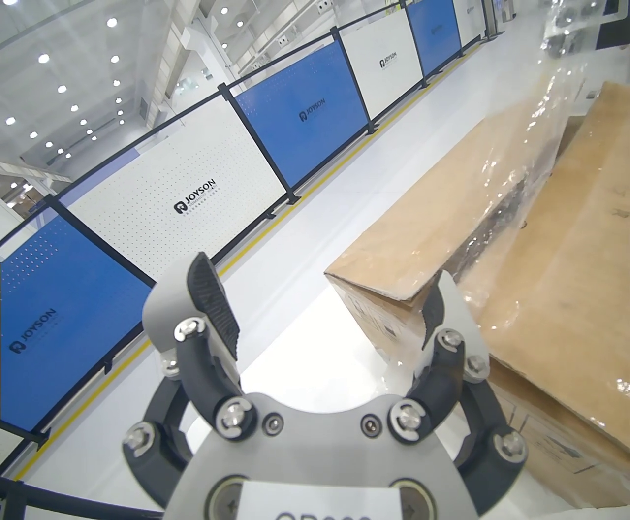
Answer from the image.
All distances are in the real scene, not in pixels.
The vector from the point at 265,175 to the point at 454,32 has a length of 12.2 ft.
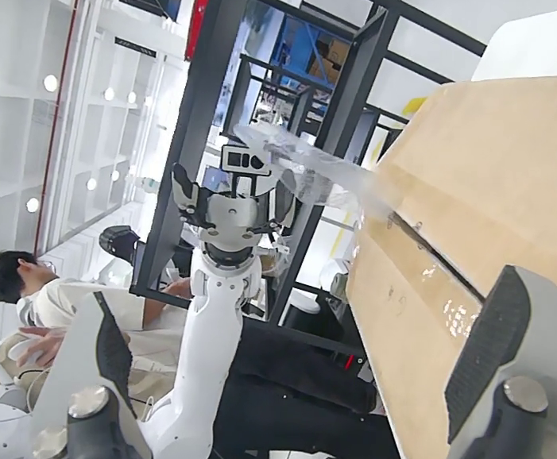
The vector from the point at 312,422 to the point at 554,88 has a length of 3.2 ft.
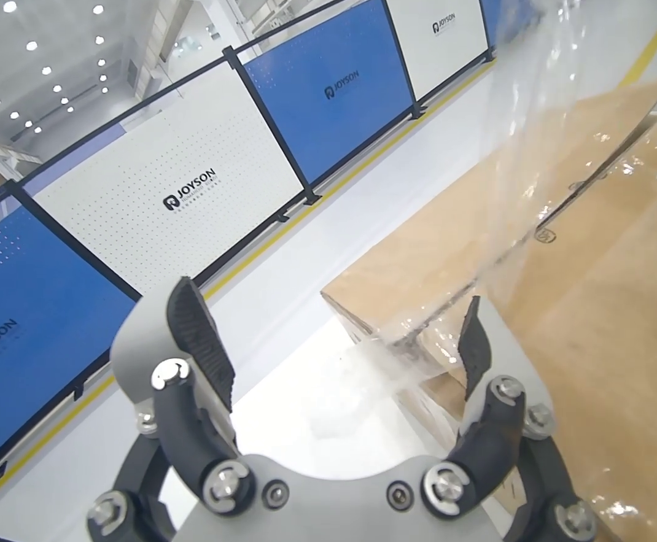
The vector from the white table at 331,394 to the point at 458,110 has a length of 9.2 ft.
